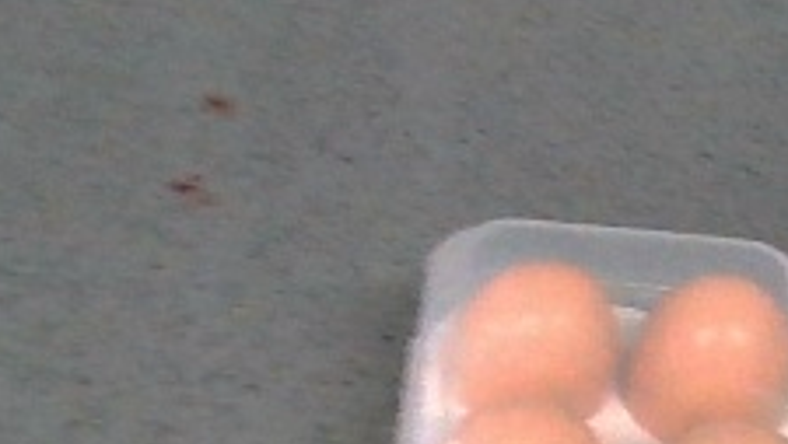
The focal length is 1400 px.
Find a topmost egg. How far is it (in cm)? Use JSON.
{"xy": [534, 337], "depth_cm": 32.3}
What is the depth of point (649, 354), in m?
0.328
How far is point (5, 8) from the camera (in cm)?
50.1
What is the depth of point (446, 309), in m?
0.333
